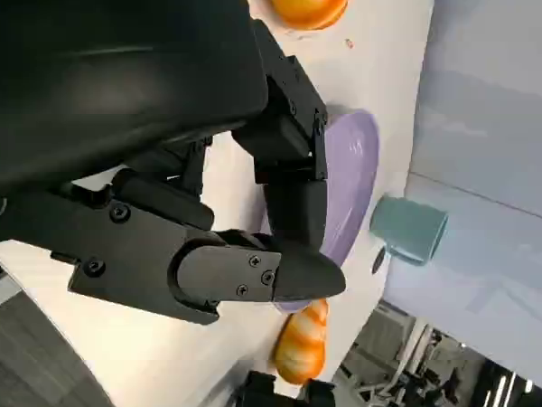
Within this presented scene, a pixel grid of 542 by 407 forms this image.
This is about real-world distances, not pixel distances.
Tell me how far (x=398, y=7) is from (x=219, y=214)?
11.61 inches

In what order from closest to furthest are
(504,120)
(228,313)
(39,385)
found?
(228,313), (504,120), (39,385)

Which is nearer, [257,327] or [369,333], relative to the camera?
[257,327]

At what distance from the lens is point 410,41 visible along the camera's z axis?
0.42 m

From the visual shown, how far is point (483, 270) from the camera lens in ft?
2.08

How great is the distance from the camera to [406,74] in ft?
1.49

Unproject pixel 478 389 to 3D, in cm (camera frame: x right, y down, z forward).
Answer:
(157.1, 141.5, 266.0)

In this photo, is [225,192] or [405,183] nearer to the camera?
[225,192]

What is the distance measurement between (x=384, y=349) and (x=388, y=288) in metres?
2.16

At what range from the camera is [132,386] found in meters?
0.22

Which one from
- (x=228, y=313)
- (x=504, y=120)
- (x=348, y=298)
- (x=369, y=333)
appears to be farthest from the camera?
(x=369, y=333)

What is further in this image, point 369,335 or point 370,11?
point 369,335

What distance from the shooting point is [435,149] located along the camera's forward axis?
57.7 centimetres

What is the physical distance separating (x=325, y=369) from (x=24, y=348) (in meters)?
0.70

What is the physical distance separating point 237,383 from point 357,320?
0.44m

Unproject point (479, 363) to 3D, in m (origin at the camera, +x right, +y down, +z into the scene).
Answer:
(1.623, 1.250, 2.738)

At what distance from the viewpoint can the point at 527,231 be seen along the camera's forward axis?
54.6 cm

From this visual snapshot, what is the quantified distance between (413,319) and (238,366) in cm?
133.3

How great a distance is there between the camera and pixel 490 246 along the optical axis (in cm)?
60.2

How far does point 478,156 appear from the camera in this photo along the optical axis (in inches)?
21.07

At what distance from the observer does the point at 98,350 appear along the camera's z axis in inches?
7.32

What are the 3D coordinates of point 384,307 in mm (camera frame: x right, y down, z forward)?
(470, 435, 1471)

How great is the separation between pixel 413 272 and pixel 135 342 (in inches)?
26.59
